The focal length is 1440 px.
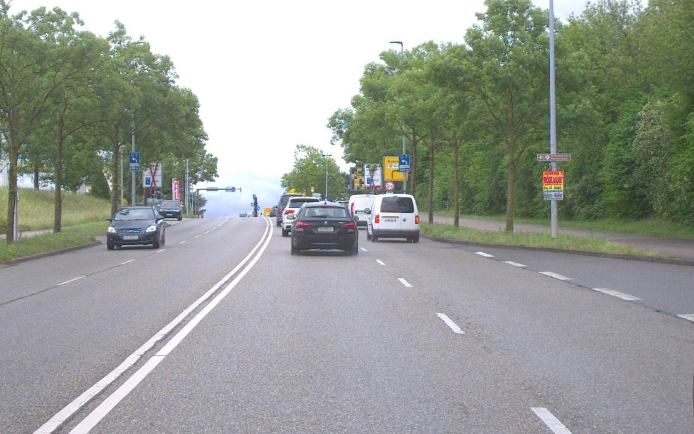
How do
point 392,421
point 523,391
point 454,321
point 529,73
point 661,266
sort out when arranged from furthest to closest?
1. point 529,73
2. point 661,266
3. point 454,321
4. point 523,391
5. point 392,421

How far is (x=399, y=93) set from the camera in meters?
64.9

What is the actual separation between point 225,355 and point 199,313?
5.22 meters

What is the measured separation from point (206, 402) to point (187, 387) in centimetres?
95

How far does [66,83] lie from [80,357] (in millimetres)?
40347

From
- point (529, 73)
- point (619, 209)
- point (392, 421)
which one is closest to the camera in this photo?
point (392, 421)

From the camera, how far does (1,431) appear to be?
9.56 meters

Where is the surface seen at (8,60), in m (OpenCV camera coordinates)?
(-9.87, -4.53, 41.93)

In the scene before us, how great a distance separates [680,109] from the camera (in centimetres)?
4923

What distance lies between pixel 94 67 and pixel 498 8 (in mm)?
13341

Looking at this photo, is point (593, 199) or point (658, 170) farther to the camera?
point (593, 199)

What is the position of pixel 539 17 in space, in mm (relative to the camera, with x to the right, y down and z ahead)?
(6352, -6530, 47591)

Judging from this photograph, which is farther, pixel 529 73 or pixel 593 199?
pixel 593 199

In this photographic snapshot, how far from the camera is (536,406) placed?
10.6 meters

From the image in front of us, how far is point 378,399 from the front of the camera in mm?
10912

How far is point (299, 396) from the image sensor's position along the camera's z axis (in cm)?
1104

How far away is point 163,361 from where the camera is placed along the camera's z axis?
13.3 meters

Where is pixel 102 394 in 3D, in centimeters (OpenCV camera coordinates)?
(-188, 136, 1111)

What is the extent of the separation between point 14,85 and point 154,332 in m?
31.3

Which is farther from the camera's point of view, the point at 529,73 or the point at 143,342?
the point at 529,73

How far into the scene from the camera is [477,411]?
1036cm

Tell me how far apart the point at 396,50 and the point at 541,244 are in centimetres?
3562

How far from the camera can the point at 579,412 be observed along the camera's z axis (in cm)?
1040
